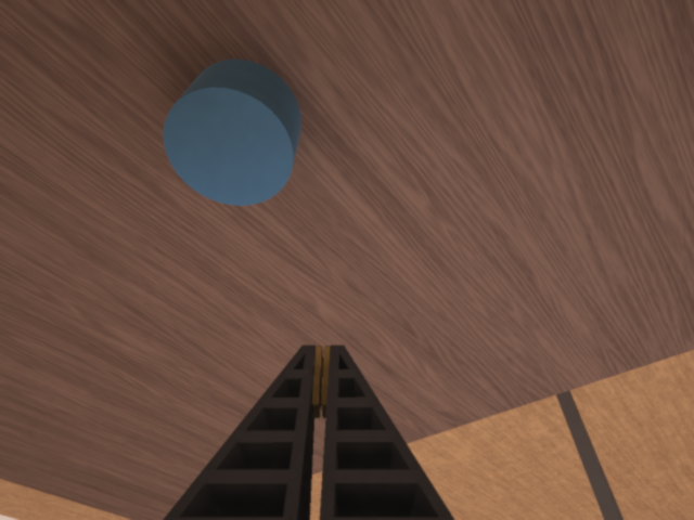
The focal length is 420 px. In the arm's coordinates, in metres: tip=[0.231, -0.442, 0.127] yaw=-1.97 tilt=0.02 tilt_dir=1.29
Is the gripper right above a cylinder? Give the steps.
Cylinder: at (234, 133)
Spot straight below the gripper: (337, 171)
Error right in the image: about -0.040 m
Error up in the image: about 0.038 m
Image right, in the arm's axes = (cos(yaw), sin(yaw)) = (cos(-1.97), sin(-1.97)) = (-0.389, -0.921)
Image up, in the arm's axes = (-sin(yaw), cos(yaw)) = (0.921, -0.389)
Move = error right * image right + error up * image up = -0.040 * (-0.389, -0.921) + 0.038 * (0.921, -0.389) = (0.051, 0.022) m
Target = tip + move = (0.231, -0.442) + (0.051, 0.022) = (0.282, -0.420) m
Distance to move = sqrt(0.051^2 + 0.022^2) = 0.056 m
Lined up (within 0.02 m)? 0.056 >= 0.02, so no
